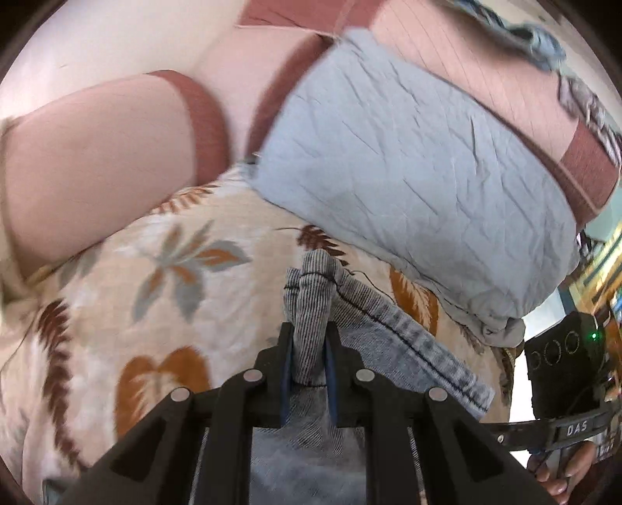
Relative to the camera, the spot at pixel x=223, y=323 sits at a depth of 0.213 m.
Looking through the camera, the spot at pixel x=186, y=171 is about 0.323 m away.
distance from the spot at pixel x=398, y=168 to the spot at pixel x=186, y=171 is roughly 0.330 m
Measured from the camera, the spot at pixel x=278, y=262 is 0.281 m away.
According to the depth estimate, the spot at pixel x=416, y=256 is 0.366 m from the camera.
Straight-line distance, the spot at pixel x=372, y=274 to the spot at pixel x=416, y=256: 0.108 m.
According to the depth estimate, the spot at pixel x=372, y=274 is 0.315 m from the camera.
